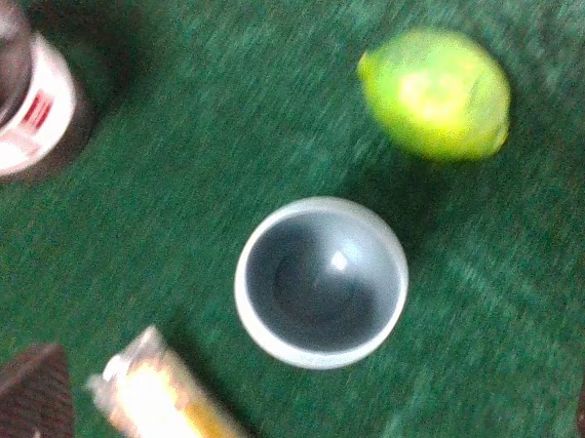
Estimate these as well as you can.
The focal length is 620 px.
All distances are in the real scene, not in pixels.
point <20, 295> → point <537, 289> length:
28.6 cm
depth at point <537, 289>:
33.5 cm
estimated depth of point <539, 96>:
35.4 cm
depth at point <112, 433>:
34.4 cm
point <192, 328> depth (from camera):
34.5 cm
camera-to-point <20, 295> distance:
35.6 cm
